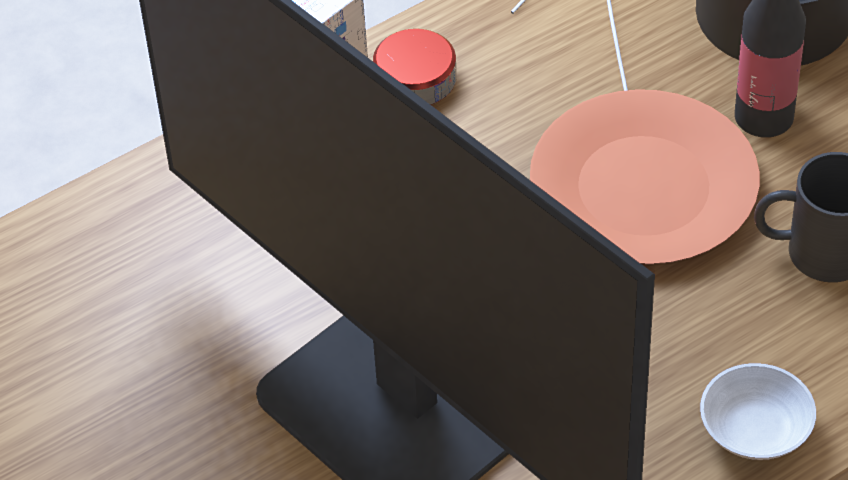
(1) The bowl seen at (x=758, y=411) width?
Solution: Approximately 10 cm.
(2) what is distance of the mug to the camera
Solution: Approximately 226 cm.
